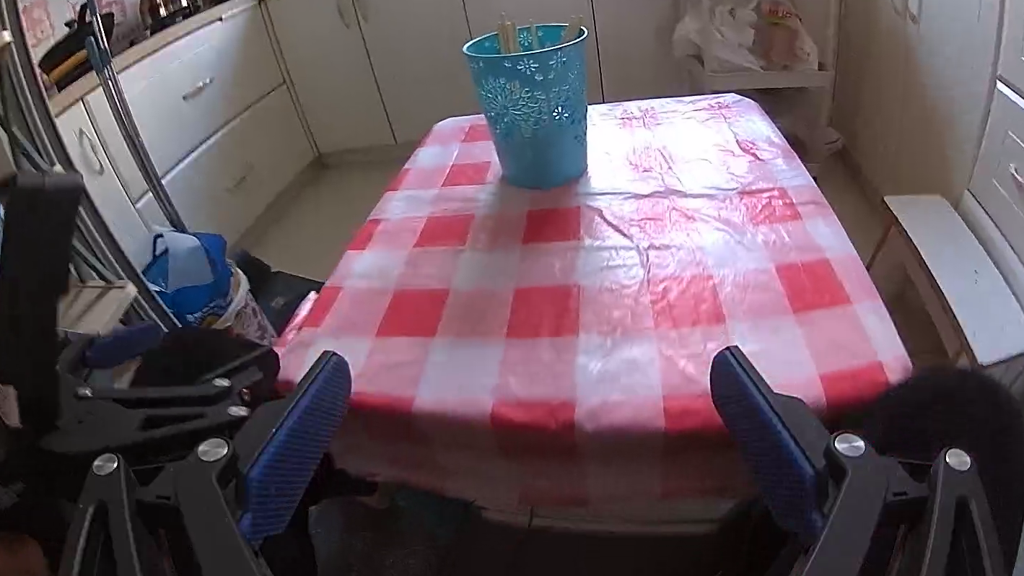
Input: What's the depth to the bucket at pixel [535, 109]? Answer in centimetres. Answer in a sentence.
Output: The bucket at pixel [535, 109] sits 42.7 cm from the camera.
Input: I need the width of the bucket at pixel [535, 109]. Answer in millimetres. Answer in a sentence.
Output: The real-world width of the bucket at pixel [535, 109] is close to 113 mm.
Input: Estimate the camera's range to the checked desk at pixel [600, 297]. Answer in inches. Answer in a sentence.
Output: The checked desk at pixel [600, 297] lies at roughly 13.7 in from the camera.
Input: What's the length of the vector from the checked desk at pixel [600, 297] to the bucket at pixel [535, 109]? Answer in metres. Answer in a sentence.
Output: The checked desk at pixel [600, 297] and the bucket at pixel [535, 109] are 0.196 m apart.
